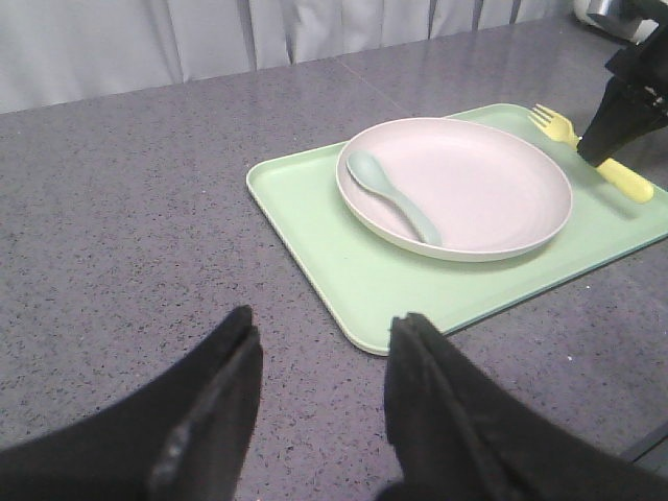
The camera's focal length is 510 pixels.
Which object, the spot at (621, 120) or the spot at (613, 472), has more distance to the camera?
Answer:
The spot at (621, 120)
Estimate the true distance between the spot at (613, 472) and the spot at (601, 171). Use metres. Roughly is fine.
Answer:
Roughly 0.51m
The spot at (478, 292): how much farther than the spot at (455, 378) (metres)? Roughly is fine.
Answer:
Roughly 0.32m
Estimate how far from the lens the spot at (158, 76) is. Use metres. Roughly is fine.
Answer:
Roughly 0.69m
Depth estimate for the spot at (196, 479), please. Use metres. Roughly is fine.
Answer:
Roughly 0.07m
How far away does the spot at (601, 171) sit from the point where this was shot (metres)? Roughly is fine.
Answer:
Roughly 0.51m
